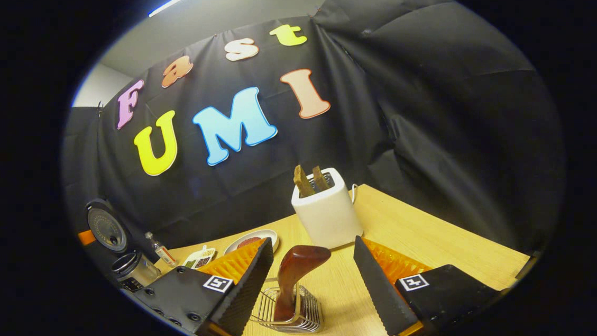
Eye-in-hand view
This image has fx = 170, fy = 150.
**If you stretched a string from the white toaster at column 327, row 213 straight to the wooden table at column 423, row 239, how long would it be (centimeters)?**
21.0 cm

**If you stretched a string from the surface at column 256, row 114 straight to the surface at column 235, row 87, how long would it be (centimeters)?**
21.7 cm

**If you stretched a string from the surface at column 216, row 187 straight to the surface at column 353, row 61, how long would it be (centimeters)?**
102.6 cm

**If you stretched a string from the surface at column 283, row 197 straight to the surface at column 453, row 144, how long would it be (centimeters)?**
76.1 cm

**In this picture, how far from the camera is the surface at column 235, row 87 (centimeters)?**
71.2 cm

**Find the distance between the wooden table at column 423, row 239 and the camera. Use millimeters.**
234 mm

